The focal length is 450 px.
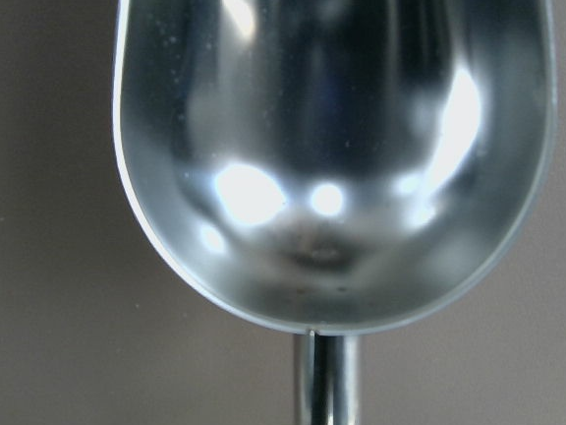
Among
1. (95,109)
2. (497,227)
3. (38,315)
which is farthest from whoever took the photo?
(38,315)

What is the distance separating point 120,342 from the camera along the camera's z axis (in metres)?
0.192

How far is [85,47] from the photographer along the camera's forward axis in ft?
0.493

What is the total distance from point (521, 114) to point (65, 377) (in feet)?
0.672

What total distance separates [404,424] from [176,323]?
11.1 cm

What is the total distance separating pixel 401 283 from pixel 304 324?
31 mm

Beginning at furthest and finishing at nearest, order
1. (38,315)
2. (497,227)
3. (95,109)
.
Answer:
(38,315) → (95,109) → (497,227)

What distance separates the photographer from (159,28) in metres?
0.128

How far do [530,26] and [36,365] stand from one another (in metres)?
0.226

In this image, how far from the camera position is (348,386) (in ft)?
0.372

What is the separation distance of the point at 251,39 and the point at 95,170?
0.077 meters

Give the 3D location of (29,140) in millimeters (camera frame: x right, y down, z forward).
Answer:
(-91, -26, 162)

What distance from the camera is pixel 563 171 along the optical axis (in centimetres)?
16.1

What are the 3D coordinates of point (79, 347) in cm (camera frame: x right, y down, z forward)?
(-8.7, 5.8, 19.4)

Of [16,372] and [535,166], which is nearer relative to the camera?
[535,166]

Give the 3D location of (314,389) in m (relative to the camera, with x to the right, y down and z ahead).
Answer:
(0.008, 0.044, 0.113)

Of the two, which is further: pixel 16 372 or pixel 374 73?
pixel 16 372

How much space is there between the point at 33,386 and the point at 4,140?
0.111m

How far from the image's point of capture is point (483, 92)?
132mm

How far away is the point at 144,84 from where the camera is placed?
0.130 metres

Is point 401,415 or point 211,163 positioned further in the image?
point 401,415

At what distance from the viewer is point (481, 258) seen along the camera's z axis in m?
0.126

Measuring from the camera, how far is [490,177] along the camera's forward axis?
0.131m
